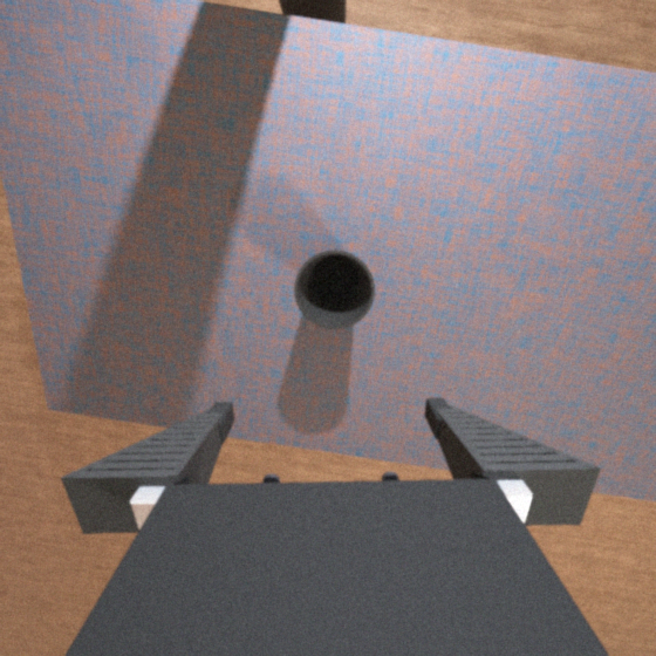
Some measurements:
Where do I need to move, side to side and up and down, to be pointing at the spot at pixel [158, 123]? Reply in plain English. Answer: Slide 18.3 centimetres left and 18.1 centimetres up.
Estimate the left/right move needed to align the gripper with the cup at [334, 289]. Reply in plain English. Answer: That's 0.9 centimetres right.
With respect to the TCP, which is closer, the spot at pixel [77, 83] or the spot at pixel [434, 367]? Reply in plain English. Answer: That would be the spot at pixel [434, 367].
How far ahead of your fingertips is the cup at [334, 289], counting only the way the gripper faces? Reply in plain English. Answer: Around 25.3 centimetres to go.
